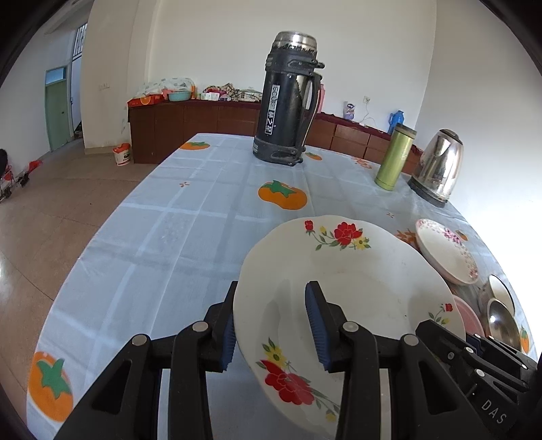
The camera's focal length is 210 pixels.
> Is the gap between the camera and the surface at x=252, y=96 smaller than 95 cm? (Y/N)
N.
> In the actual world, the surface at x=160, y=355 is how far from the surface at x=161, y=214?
26.3 cm.
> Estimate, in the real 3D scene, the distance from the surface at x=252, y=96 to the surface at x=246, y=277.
235.3 cm.
